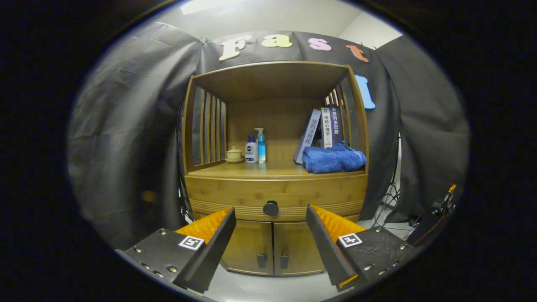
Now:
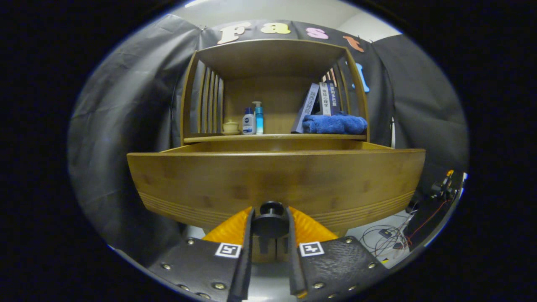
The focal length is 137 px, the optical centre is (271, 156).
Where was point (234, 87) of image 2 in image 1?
[237, 111]
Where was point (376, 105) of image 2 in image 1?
[382, 122]
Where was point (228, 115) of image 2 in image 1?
[232, 141]
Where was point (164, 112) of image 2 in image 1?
[170, 134]
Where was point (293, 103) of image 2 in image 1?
[295, 128]
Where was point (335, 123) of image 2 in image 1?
[332, 163]
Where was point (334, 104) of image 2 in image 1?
[336, 131]
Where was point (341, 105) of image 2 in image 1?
[343, 132]
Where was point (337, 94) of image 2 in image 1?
[339, 119]
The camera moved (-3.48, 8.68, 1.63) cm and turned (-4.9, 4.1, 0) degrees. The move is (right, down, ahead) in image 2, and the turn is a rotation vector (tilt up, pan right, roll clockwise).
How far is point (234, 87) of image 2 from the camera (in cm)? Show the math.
Match in image 1: (237, 111)
Lens distortion: too large to triangulate
Estimated depth ≈ 62.7 cm
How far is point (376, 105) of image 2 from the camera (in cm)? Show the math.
Match in image 1: (382, 122)
Lens distortion: too large to triangulate
Estimated depth ≈ 69.7 cm
